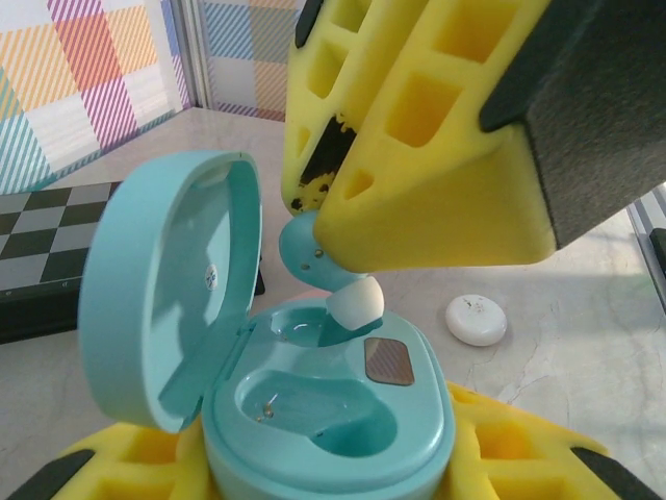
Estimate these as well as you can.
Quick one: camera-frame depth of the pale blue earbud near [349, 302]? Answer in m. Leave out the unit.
0.083
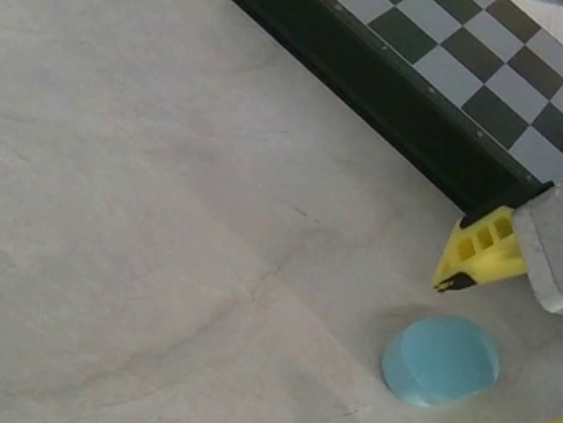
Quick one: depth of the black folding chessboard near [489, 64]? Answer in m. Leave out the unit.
0.456
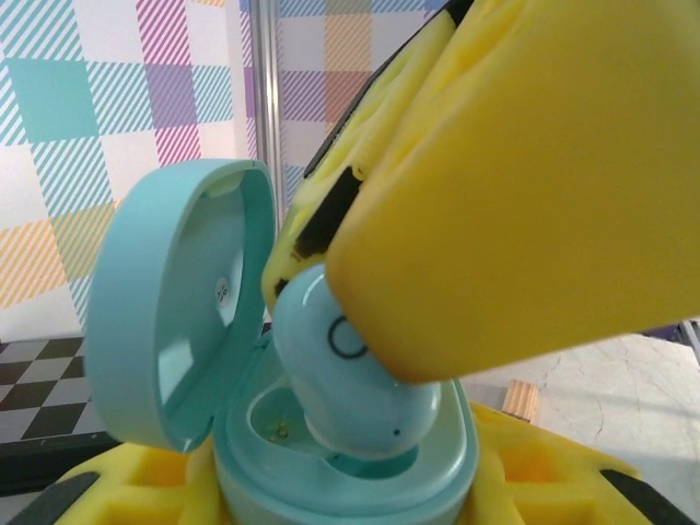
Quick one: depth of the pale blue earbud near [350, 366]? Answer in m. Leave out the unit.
0.050
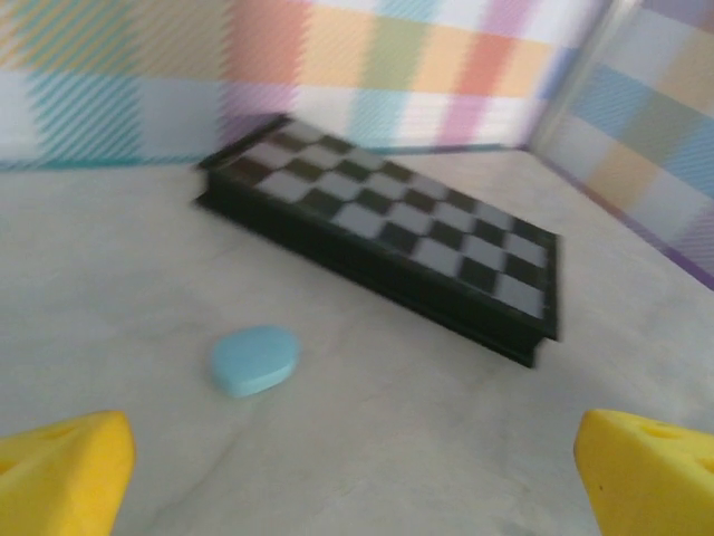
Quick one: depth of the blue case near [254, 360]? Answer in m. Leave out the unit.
0.290
